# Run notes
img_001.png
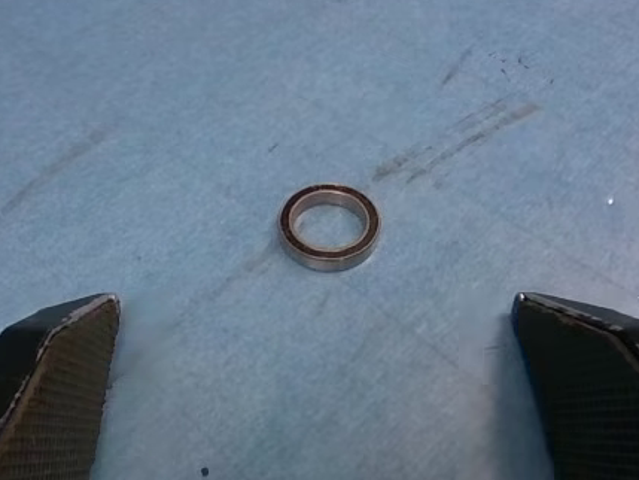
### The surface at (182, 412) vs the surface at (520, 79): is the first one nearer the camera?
Yes.

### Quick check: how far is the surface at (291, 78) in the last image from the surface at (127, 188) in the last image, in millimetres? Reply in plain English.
The distance of the surface at (291, 78) in the last image from the surface at (127, 188) in the last image is about 54 mm.

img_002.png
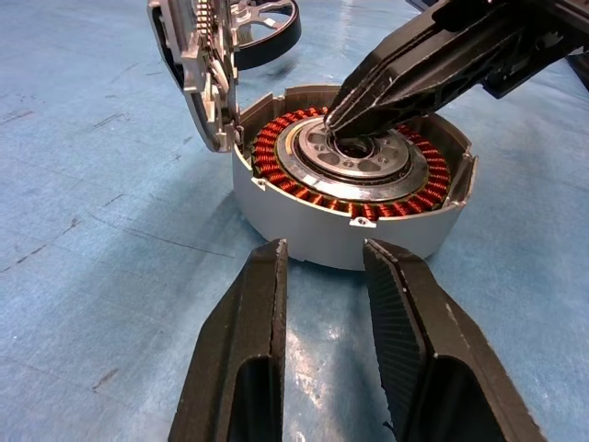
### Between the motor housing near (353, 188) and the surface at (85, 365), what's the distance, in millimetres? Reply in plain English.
Taking depth into account, the motor housing near (353, 188) and the surface at (85, 365) are 99 mm apart.

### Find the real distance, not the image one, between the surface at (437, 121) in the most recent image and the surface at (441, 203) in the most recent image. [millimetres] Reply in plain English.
A straight line from the surface at (437, 121) in the most recent image to the surface at (441, 203) in the most recent image would be 43 mm long.

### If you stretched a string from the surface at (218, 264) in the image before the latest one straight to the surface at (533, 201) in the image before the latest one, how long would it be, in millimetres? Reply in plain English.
The Euclidean distance from the surface at (218, 264) in the image before the latest one to the surface at (533, 201) in the image before the latest one measures 68 mm.

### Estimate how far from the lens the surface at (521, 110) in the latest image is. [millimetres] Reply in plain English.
The z-distance from the camera to the surface at (521, 110) in the latest image is 247 mm.

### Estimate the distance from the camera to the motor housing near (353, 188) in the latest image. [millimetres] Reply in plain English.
The camera's distance to the motor housing near (353, 188) in the latest image comes out to 125 mm.

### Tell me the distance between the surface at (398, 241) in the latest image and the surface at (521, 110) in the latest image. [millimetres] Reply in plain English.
A straight line from the surface at (398, 241) in the latest image to the surface at (521, 110) in the latest image would be 205 mm long.

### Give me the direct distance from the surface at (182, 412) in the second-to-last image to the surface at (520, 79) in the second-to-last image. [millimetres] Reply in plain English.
Taking depth into account, the surface at (182, 412) in the second-to-last image and the surface at (520, 79) in the second-to-last image are 117 mm apart.

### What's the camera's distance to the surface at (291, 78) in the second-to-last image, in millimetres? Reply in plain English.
The camera's distance to the surface at (291, 78) in the second-to-last image comes out to 156 mm.

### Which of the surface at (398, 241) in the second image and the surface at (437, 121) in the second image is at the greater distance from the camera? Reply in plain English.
Seen from the camera, of the surface at (398, 241) in the second image and the surface at (437, 121) in the second image the further one is the surface at (437, 121) in the second image.

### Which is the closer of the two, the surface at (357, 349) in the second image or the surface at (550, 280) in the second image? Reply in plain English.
Between the surface at (357, 349) in the second image and the surface at (550, 280) in the second image, the one closer to the camera is the surface at (357, 349) in the second image.

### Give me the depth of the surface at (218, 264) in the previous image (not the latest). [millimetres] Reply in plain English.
Measured from the camera, the surface at (218, 264) in the previous image (not the latest) is 118 mm away.

